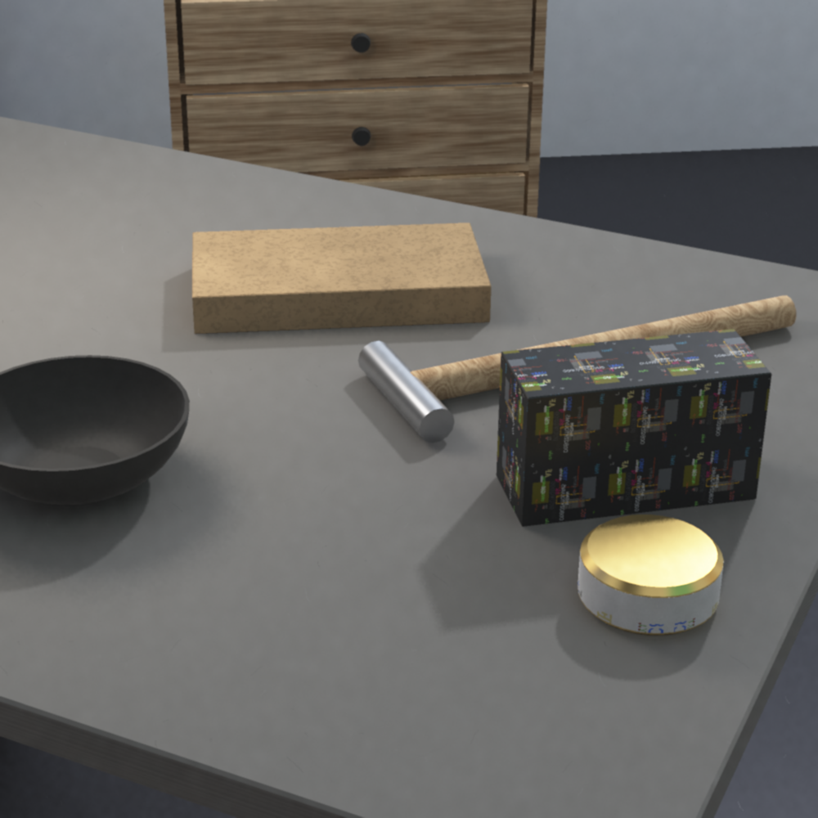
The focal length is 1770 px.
| the bowl at 86,427 depth (from camera) (cm) | 122.6 |
| camera depth of the can at 649,574 (cm) | 103.2 |
| deeper of pixel 775,371 and pixel 716,413 | pixel 775,371 |
| sensor-to-pixel 326,281 distance (cm) | 138.0 |
| pixel 750,334 observed depth (cm) | 137.8 |
| the box at 631,426 distance from lens (cm) | 111.8 |
| dist the box at 631,426 to pixel 326,281 (cm) | 35.0 |
